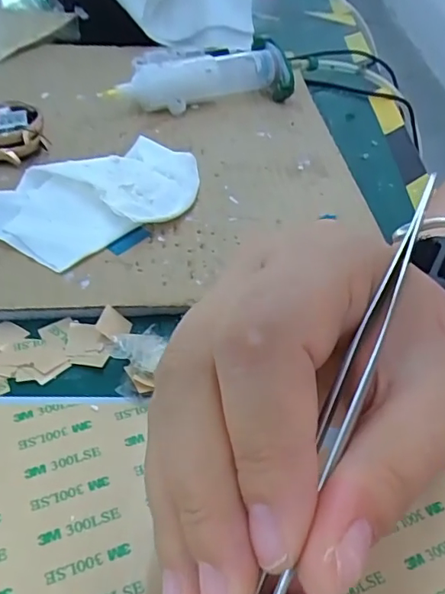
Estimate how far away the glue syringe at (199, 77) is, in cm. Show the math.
Endpoints: (106, 92), (293, 75)
Physical size ~ 13.7 cm
Size in pixels = sqrt((293 - 106)**2 + (92 - 75)**2) = 188 px
Focal length ~ 530 px
Depth = focal length * physical size / size in pixels = 530 * 13.7 / 188 = 38.6 cm
